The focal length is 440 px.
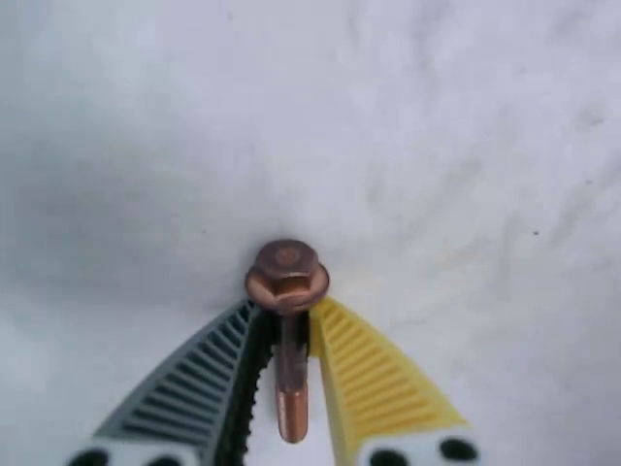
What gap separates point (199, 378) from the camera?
3.62 inches

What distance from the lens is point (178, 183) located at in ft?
0.34

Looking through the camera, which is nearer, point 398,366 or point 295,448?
point 398,366

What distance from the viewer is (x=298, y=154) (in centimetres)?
10.2

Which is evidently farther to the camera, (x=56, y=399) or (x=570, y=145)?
(x=56, y=399)

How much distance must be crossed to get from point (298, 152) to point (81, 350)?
0.290ft

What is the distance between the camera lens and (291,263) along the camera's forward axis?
0.11 meters

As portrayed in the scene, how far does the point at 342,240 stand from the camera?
4.48 inches

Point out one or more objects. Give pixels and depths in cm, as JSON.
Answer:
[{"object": "copper bolt", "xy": [288, 278], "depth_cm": 10.4}]

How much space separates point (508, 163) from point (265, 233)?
0.202ft

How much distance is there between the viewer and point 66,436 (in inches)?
5.84

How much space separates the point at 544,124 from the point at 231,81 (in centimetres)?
7.1

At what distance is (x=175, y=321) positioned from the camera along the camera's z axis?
0.13 meters

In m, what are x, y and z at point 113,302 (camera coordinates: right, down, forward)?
(-0.055, 0.019, 0.122)

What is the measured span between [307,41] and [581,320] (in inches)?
4.33

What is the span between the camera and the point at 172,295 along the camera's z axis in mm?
121

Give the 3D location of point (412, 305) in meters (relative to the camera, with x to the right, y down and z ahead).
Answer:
(0.029, 0.020, 0.125)
